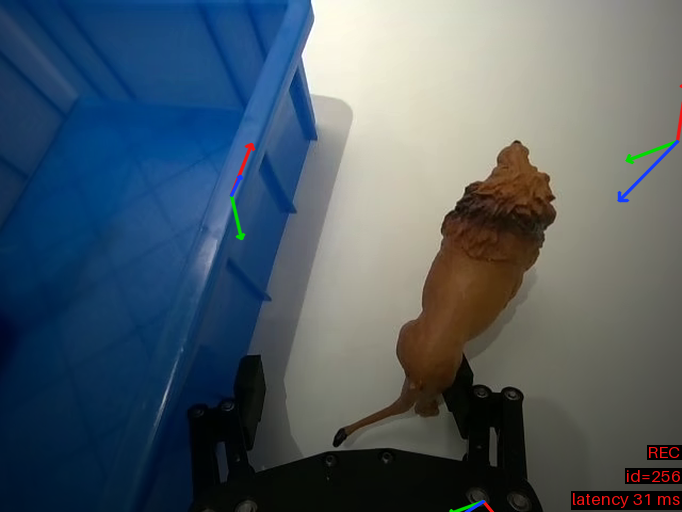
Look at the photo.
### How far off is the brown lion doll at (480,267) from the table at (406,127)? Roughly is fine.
The distance is about 12 cm.

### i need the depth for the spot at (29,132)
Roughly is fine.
Maybe 24 cm.

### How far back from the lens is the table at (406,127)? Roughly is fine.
24 cm, roughly.

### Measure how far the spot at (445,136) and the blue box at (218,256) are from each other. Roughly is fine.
~15 cm

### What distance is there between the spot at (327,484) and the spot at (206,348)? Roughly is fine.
My estimate is 8 cm.

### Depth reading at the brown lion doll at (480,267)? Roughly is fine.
I'd estimate 15 cm.

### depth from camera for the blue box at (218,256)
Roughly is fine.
Somewhere near 14 cm.

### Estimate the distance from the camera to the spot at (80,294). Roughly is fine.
The spot at (80,294) sits about 22 cm away.

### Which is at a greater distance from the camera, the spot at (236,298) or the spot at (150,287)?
The spot at (150,287) is the more distant one.

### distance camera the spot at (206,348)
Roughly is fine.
Estimated at 16 cm.

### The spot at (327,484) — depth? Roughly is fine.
It's about 10 cm away.

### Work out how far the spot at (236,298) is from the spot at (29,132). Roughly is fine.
That's roughly 18 cm.

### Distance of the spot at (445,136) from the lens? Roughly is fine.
Approximately 23 cm.

